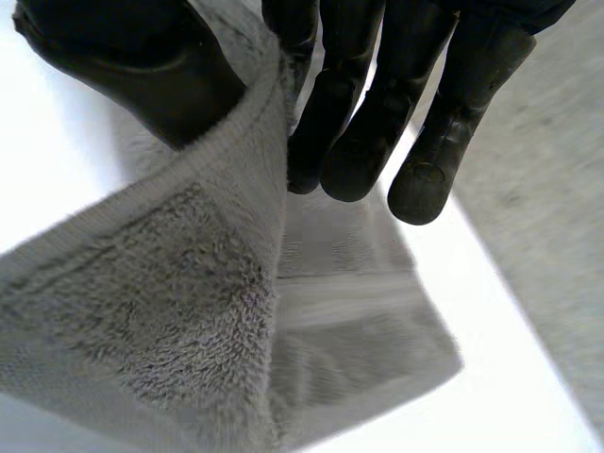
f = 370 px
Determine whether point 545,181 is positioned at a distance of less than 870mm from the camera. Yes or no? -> Yes
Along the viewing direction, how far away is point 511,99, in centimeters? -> 55.9cm
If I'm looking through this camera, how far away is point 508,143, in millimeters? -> 568mm
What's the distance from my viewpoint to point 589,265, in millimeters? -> 516mm
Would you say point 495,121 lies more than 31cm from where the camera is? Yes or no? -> Yes
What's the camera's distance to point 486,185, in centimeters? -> 59.2cm
